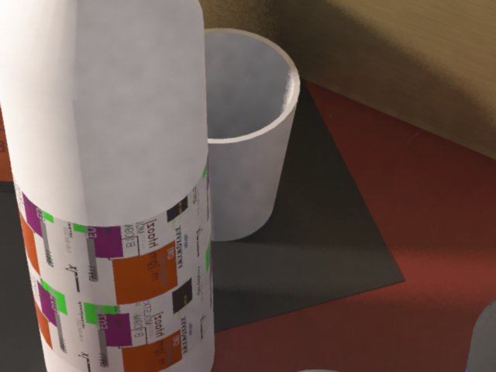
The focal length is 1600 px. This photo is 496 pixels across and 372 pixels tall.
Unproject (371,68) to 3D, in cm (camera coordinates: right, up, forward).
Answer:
(7.0, 6.6, 90.0)

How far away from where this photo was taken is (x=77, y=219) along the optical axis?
0.684 meters

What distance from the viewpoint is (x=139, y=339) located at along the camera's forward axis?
75.0 centimetres

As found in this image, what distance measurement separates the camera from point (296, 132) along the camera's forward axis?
0.933 meters

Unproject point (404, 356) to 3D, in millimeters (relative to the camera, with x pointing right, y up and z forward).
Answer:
(82, -88, 829)

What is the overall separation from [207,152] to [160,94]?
0.079m

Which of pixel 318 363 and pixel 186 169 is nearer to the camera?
pixel 186 169

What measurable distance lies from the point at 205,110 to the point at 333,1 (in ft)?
0.608

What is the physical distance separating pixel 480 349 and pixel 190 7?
0.607ft

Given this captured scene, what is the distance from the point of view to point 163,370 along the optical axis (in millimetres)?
775

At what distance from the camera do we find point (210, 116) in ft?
2.924

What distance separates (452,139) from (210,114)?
14.4 centimetres

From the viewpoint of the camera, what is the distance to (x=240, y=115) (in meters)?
0.889

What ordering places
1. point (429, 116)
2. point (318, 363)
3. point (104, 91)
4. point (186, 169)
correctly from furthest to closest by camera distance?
point (429, 116) → point (318, 363) → point (186, 169) → point (104, 91)

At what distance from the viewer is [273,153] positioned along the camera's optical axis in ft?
2.723

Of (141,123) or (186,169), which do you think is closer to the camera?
(141,123)

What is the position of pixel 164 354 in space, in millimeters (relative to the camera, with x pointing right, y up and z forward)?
(-40, -81, 767)

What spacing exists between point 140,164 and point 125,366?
14.2 cm

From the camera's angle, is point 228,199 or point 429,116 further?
point 429,116

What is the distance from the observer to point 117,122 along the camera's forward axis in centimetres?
63.8

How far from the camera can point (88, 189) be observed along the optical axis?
26.27 inches

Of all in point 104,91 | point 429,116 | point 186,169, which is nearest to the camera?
point 104,91

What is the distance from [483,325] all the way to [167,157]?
0.491 ft
